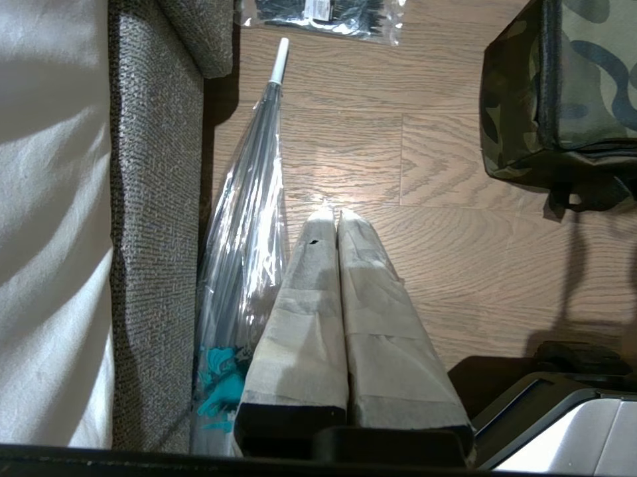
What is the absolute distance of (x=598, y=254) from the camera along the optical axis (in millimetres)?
634

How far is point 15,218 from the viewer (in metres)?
0.18

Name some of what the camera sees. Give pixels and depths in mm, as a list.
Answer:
- bag (612,85): 468 mm

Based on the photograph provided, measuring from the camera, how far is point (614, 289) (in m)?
0.63

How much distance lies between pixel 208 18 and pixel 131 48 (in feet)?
0.36

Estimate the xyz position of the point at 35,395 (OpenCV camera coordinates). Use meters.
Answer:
(-0.135, 0.075, 0.196)

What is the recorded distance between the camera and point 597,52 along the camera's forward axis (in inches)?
18.37

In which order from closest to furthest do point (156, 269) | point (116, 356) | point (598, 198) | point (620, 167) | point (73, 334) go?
point (73, 334) < point (116, 356) < point (156, 269) < point (620, 167) < point (598, 198)

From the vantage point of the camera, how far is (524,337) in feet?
2.05

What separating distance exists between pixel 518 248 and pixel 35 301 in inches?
23.70

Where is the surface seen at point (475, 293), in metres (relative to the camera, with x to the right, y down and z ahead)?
(0.220, 0.078, 0.625)

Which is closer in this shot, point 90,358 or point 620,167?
point 90,358

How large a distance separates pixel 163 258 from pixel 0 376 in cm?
19.4

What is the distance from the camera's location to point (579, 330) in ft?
2.06

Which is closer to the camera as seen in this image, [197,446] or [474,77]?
[197,446]

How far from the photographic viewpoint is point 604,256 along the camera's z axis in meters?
0.63

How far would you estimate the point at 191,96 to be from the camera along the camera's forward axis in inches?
17.40

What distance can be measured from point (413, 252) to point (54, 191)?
496mm
